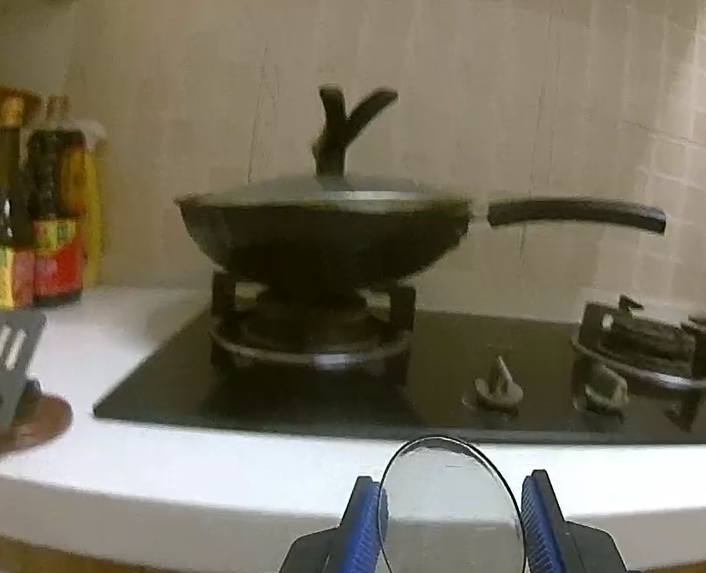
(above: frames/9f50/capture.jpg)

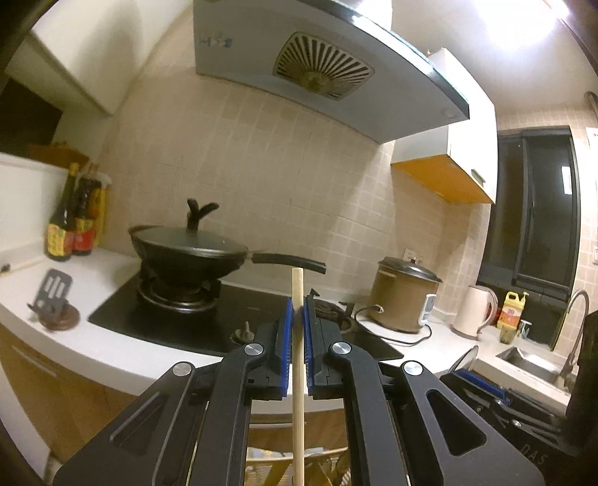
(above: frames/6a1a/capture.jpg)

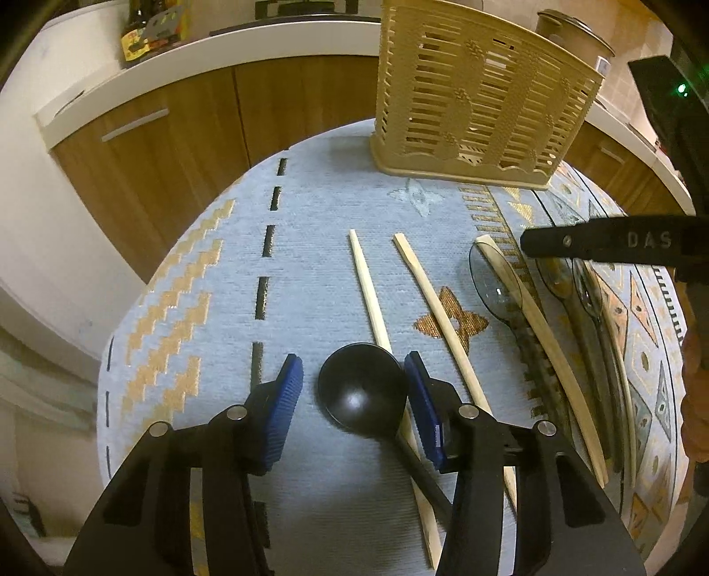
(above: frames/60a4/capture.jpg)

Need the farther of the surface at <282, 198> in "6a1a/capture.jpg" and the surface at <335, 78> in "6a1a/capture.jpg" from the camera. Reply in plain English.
Comparing the surface at <282, 198> in "6a1a/capture.jpg" with the surface at <335, 78> in "6a1a/capture.jpg", the object at greater depth is the surface at <282, 198> in "6a1a/capture.jpg".
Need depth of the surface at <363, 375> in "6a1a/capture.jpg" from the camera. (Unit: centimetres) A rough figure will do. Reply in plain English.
The surface at <363, 375> in "6a1a/capture.jpg" appears at a camera distance of 6 centimeters.
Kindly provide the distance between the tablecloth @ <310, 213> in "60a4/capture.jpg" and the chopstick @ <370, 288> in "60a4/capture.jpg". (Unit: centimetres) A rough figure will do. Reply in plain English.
The direct distance between the tablecloth @ <310, 213> in "60a4/capture.jpg" and the chopstick @ <370, 288> in "60a4/capture.jpg" works out to 7 centimeters.
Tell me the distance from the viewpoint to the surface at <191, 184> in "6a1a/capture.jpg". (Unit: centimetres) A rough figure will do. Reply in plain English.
The distance from the camera to the surface at <191, 184> in "6a1a/capture.jpg" is 74 centimeters.
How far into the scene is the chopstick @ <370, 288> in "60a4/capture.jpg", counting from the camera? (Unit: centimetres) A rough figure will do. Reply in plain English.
The chopstick @ <370, 288> in "60a4/capture.jpg" is at a depth of 15 centimeters.
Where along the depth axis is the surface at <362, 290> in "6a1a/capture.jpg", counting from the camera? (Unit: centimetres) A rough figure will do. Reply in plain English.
The surface at <362, 290> in "6a1a/capture.jpg" appears at a camera distance of 105 centimeters.
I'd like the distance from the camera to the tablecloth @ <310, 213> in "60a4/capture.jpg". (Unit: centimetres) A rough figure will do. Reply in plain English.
From the lens, the tablecloth @ <310, 213> in "60a4/capture.jpg" is about 18 centimeters away.
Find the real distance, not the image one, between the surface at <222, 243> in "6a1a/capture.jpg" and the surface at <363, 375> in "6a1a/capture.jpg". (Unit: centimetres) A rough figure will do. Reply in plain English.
Taking depth into account, the surface at <222, 243> in "6a1a/capture.jpg" and the surface at <363, 375> in "6a1a/capture.jpg" are 47 centimeters apart.
